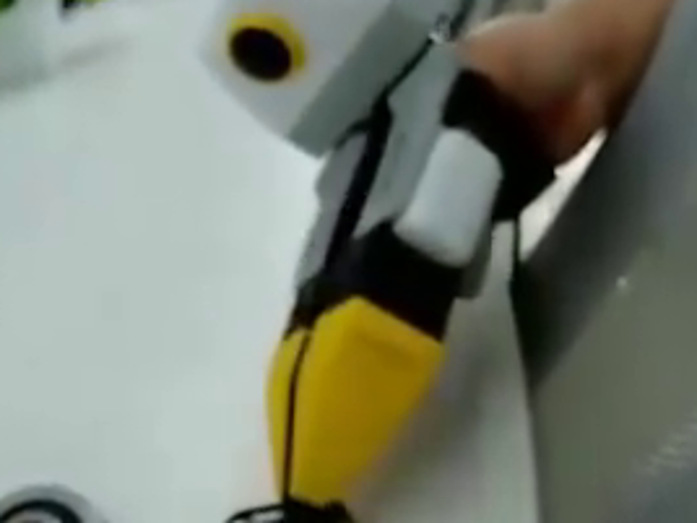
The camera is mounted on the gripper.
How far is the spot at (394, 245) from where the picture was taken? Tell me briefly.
The depth is 0.136 meters.

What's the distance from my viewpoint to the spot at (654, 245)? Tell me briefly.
I'd say 0.181 meters.

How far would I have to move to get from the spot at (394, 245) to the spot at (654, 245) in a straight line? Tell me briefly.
My estimate is 0.111 meters.

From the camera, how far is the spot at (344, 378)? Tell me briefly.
0.125 meters.

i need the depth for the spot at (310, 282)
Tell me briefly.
Maybe 0.172 meters.

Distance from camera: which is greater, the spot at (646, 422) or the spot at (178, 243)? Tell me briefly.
It's the spot at (178, 243).

